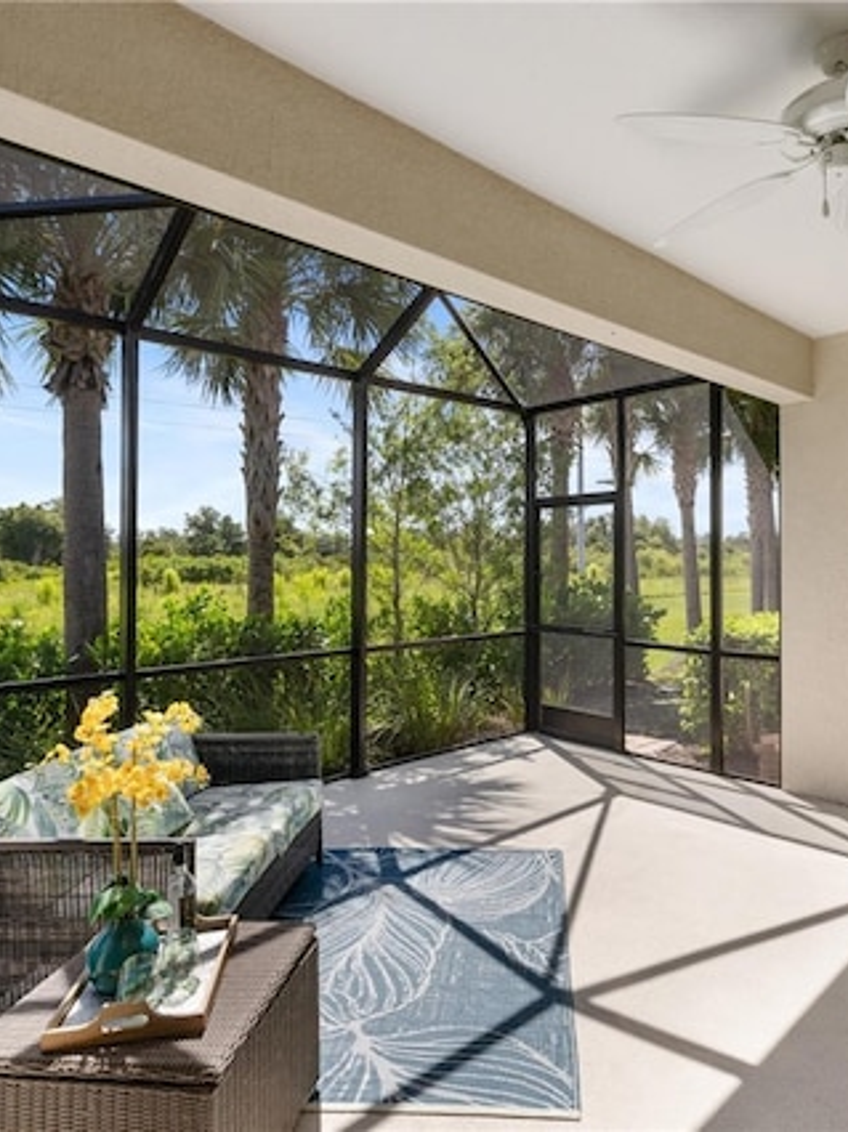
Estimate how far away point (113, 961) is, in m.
1.61
